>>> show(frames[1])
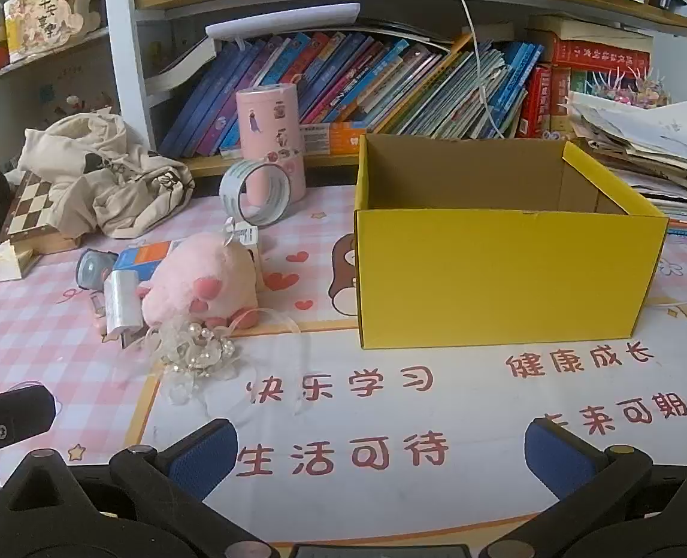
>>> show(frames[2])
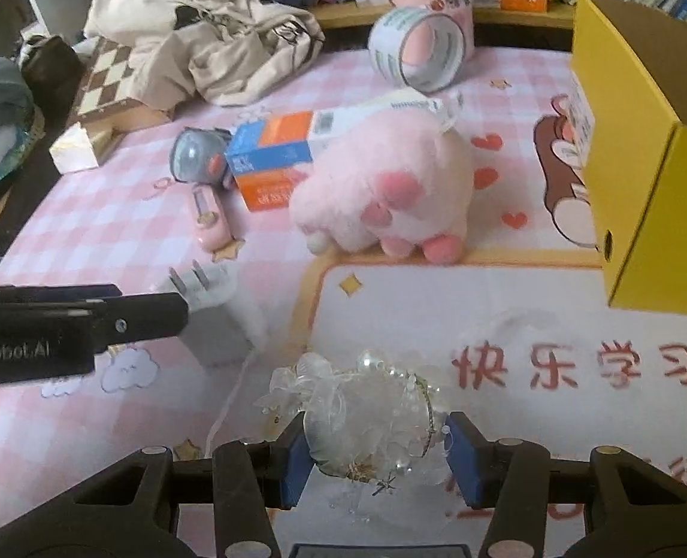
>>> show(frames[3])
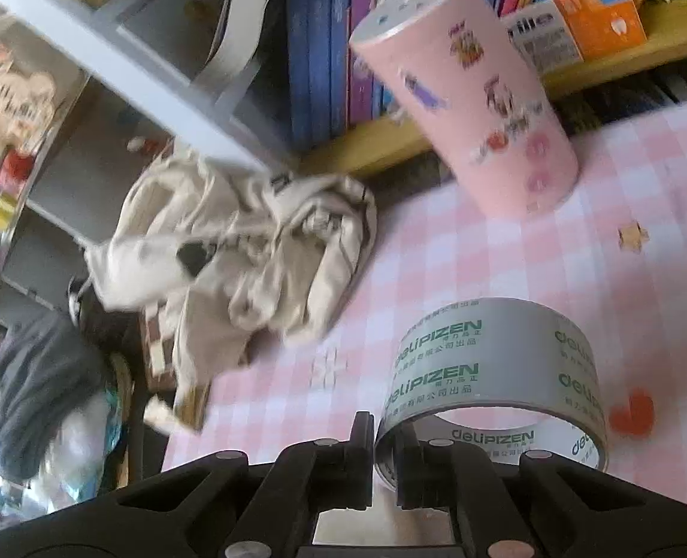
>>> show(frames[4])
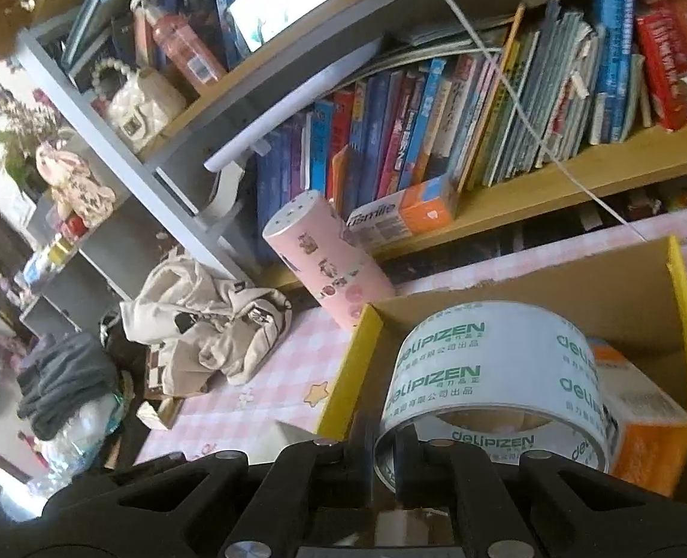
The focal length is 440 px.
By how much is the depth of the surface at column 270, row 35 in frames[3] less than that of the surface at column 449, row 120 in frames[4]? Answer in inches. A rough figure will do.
4 inches
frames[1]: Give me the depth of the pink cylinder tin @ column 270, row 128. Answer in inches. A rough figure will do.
about 22 inches
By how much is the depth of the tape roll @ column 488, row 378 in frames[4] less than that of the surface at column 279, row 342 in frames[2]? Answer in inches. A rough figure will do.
5 inches
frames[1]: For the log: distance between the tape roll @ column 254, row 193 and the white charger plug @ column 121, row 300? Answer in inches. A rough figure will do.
about 11 inches
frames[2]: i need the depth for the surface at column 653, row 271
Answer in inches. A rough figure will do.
about 7 inches
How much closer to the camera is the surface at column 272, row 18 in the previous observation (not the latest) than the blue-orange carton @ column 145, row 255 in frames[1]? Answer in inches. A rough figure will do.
2 inches
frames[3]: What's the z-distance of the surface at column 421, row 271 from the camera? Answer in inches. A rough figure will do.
about 13 inches
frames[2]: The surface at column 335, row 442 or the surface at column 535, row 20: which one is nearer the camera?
the surface at column 335, row 442
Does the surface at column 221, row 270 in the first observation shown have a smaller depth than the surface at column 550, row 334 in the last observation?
no
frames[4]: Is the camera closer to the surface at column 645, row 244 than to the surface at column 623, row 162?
yes
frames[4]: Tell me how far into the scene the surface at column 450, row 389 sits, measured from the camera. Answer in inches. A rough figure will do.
about 4 inches
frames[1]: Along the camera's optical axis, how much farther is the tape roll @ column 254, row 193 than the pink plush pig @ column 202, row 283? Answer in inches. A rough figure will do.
about 10 inches
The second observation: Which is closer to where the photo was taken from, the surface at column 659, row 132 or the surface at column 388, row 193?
the surface at column 659, row 132
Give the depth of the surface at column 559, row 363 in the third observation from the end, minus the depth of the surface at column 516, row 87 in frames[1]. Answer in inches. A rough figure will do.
-18 inches
